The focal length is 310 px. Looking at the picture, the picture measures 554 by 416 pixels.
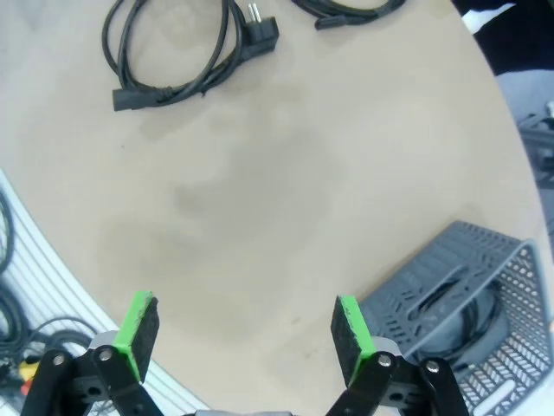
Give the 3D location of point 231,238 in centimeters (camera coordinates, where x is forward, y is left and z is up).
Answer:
(33.8, 5.1, -2.7)

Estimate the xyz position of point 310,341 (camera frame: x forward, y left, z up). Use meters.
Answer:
(0.369, -0.039, -0.158)

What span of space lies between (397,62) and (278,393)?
441 mm

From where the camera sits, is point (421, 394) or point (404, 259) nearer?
point (421, 394)

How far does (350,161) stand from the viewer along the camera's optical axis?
0.33m

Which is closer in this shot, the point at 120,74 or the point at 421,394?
the point at 421,394

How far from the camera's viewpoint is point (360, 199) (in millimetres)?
339

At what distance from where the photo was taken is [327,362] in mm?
378

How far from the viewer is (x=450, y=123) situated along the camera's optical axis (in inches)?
13.05

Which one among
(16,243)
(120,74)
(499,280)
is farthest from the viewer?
(499,280)

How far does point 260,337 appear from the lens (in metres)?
0.36

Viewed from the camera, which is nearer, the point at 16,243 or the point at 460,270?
the point at 460,270

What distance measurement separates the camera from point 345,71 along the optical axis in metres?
0.31

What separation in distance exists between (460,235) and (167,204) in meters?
0.34

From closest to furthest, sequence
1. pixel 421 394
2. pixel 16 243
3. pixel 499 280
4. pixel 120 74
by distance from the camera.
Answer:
pixel 421 394, pixel 120 74, pixel 16 243, pixel 499 280

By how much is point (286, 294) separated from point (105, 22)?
389 mm

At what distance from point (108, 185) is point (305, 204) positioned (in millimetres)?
223

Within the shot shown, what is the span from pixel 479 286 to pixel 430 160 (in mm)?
160

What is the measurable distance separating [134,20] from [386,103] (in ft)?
1.00

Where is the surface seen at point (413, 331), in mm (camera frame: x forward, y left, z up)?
(269, -130, -113)

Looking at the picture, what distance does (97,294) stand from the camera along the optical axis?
0.34m

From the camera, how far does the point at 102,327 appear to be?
0.35m

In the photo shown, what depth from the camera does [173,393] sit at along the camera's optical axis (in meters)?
0.38
